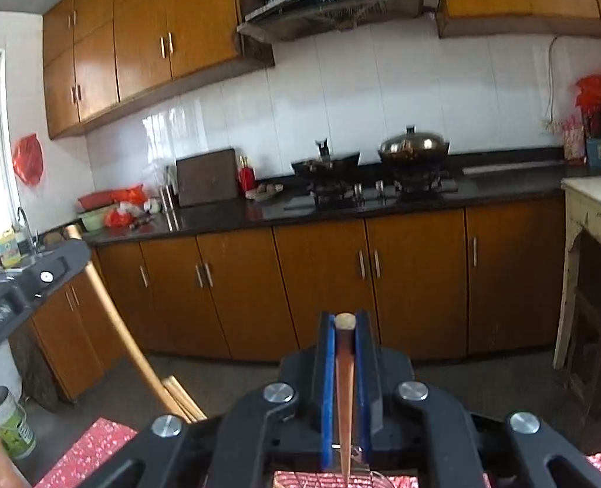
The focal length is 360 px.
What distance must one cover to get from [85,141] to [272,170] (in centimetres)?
157.9

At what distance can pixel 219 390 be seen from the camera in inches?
61.61

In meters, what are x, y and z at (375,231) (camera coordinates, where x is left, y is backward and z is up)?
(-0.275, -1.311, 0.046)

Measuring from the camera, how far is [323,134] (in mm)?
1803

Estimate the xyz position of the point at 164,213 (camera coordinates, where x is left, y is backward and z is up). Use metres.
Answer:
(0.831, -2.077, 0.180)

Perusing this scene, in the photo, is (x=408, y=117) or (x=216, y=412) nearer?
(x=216, y=412)

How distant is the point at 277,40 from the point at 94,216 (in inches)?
60.63

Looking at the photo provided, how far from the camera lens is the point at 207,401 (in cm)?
150.0

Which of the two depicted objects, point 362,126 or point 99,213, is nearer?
point 362,126

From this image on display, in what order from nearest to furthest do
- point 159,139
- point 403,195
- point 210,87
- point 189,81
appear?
point 403,195, point 189,81, point 210,87, point 159,139

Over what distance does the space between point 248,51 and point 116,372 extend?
182.4cm

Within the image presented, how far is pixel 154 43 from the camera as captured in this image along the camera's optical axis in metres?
1.53

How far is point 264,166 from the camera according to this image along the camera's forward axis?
6.419 ft

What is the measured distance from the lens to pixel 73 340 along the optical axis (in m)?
1.58

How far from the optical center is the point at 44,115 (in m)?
1.91

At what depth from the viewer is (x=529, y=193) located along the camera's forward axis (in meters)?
1.09

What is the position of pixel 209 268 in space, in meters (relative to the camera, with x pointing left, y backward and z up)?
(0.409, -1.588, -0.112)

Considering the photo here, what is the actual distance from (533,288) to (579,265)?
0.729 ft

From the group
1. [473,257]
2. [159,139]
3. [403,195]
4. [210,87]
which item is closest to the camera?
[473,257]

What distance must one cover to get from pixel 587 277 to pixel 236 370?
5.301 ft

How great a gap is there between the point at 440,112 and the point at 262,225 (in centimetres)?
101.9

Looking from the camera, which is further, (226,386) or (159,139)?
(159,139)

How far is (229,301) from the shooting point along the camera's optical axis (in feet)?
5.31
